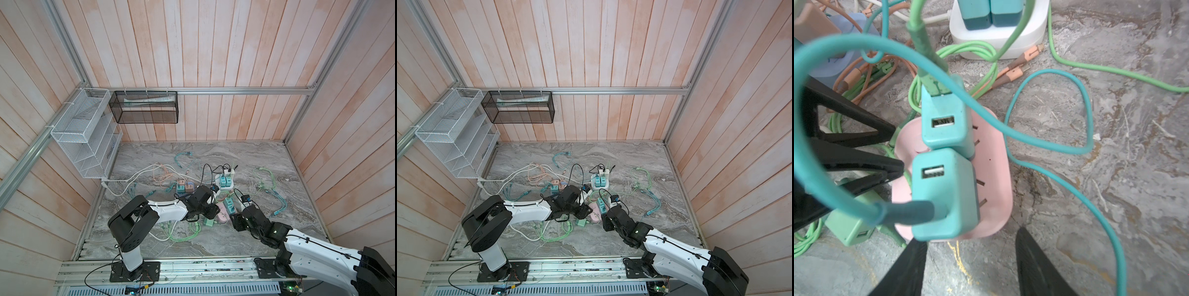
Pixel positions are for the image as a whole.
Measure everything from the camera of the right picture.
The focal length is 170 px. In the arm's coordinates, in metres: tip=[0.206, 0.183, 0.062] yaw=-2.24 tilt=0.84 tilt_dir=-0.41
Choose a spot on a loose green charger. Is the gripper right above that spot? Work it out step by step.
Loose green charger: pixel (850, 229)
Spot straight below the gripper: (973, 233)
Offset right in the image ≈ -0.105 m
Offset up in the image ≈ -0.001 m
Image right, in the arm's axes = (cos(yaw), sin(yaw)) = (cos(-2.24), sin(-2.24)) = (-0.620, -0.784)
Image up, in the arm's axes = (-sin(yaw), cos(yaw)) = (0.784, -0.620)
Move = offset right × image right + offset up × image up = -0.105 × (-0.620, -0.784) + (-0.001) × (0.784, -0.620) = (0.064, 0.083) m
New position = tip + move = (0.206, 0.183) + (0.064, 0.083) = (0.270, 0.266) m
Distance to move = √(0.064² + 0.083²) = 0.105 m
Lined up (within 0.02 m)? 0.105 ≥ 0.02, so no
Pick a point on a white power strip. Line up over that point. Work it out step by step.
White power strip: pixel (1033, 29)
Spot straight below the gripper: (973, 233)
Offset right in the image ≈ 0.058 m
Offset up in the image ≈ 0.156 m
Image right, in the arm's axes = (cos(yaw), sin(yaw)) = (cos(-2.24), sin(-2.24)) = (-0.620, -0.784)
Image up, in the arm's axes = (-sin(yaw), cos(yaw)) = (0.784, -0.620)
Move = offset right × image right + offset up × image up = 0.058 × (-0.620, -0.784) + 0.156 × (0.784, -0.620) = (0.086, -0.142) m
New position = tip + move = (0.206, 0.183) + (0.086, -0.142) = (0.292, 0.041) m
Distance to move = √(0.086² + (-0.142)²) = 0.166 m
Lined up before the move (within 0.02 m)? 0.166 ≥ 0.02, so no
